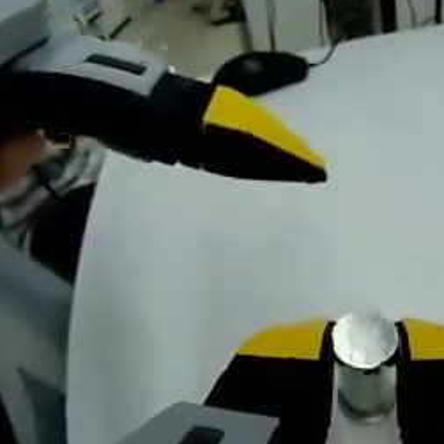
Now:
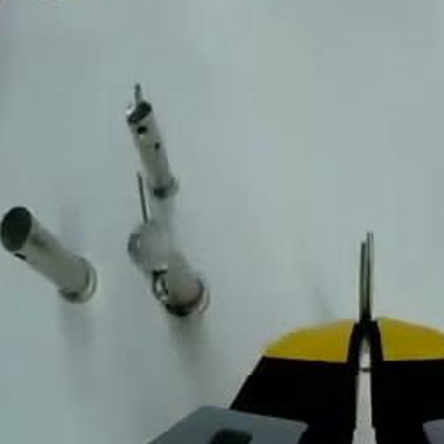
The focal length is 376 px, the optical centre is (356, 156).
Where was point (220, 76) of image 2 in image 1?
out of view
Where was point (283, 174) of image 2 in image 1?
out of view
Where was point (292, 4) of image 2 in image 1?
out of view
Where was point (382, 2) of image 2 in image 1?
out of view
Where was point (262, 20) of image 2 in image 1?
out of view
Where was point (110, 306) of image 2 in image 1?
out of view
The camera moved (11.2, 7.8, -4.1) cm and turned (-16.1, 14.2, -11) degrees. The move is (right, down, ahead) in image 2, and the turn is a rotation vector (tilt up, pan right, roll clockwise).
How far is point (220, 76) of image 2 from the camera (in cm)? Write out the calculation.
Same point in image 1: out of view, so can't triangulate
Depth ~ 24.9 cm
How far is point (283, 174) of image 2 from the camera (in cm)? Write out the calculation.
Same point in image 1: out of view, so can't triangulate
Depth ~ 21.6 cm
